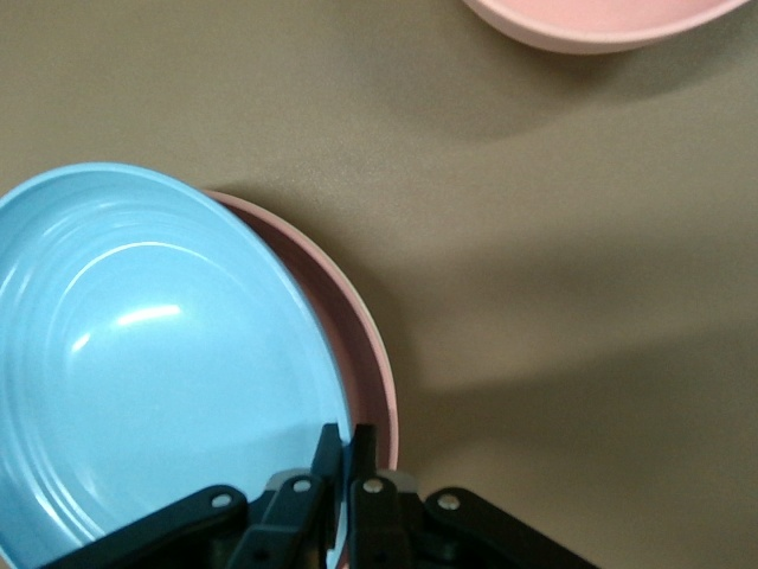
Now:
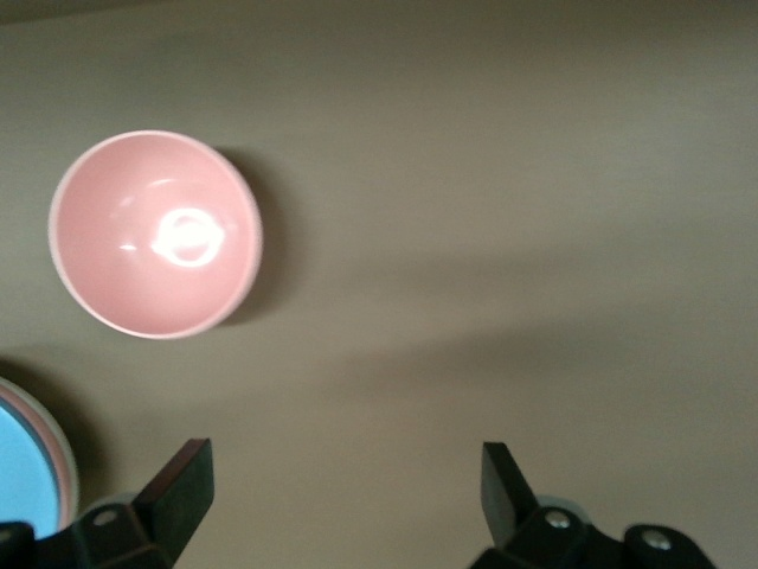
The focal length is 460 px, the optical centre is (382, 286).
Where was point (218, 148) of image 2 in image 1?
out of view
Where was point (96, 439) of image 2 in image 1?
[402, 329]
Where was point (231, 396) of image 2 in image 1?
[661, 232]
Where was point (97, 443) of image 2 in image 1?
[404, 338]
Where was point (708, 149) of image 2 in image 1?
out of view
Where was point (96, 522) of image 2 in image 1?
on the gripper
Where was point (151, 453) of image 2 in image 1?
[500, 351]
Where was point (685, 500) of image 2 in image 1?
out of view
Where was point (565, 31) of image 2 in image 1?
out of view
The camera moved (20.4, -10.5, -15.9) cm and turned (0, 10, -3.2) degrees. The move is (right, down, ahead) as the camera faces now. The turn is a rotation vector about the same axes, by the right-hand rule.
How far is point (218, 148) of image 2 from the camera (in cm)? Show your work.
Same point in image 1: out of view, so can't triangulate
Estimated depth: about 34.6 cm
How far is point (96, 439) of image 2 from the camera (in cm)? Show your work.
Same point in image 1: (402, 329)
Lens distortion: small
Without the rotation = (402, 329) rotated by (0, -10, 3.2) degrees = (319, 328)
Shift in x = 319 - 96 = 223 px
Pixels from centre = 319 - 382 = -63 px
Depth = (focal length * move right - pixels from centre * move ahead) / shift = (460 * 20.4 - (-63) * (-15.9)) / 223 = (9384 - 1001.7) / 223 = 8382.3 / 223 = 37.6 cm
